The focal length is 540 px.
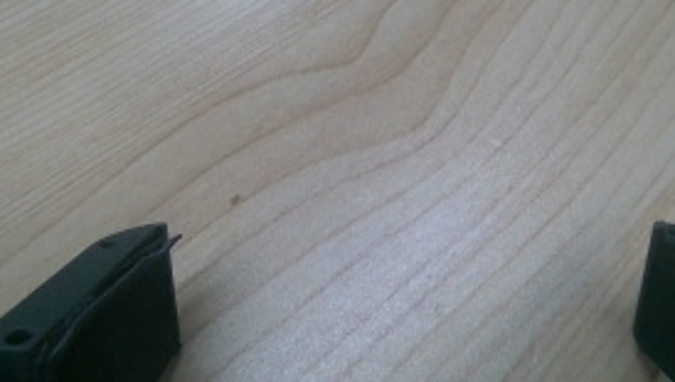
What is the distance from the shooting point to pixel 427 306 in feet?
0.327

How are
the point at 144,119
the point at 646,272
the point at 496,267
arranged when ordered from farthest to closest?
the point at 144,119 > the point at 496,267 > the point at 646,272

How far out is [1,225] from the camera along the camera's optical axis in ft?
0.364

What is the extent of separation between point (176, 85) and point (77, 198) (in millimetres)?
35

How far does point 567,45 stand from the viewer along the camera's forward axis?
133 millimetres

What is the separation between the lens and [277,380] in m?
0.093

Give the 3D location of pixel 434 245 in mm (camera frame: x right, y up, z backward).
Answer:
(20, -11, -106)

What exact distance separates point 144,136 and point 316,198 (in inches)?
1.67

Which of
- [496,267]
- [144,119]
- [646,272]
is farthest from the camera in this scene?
[144,119]

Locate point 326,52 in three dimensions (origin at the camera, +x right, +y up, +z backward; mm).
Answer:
(-3, 34, -133)

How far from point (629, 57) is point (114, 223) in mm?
125

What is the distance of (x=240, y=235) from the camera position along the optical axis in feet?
0.355

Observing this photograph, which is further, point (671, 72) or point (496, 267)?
point (671, 72)

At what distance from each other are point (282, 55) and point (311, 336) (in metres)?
0.070

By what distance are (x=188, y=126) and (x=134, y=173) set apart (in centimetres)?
1.6

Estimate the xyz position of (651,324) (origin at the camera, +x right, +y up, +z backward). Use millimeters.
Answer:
(53, -22, -87)

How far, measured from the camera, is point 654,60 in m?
0.130

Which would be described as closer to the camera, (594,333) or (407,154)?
(594,333)

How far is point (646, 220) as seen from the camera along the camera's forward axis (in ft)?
0.354

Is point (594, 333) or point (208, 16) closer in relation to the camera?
point (594, 333)

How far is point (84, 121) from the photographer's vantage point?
0.407 feet

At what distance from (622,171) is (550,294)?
0.035 meters

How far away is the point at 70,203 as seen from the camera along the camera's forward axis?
113mm
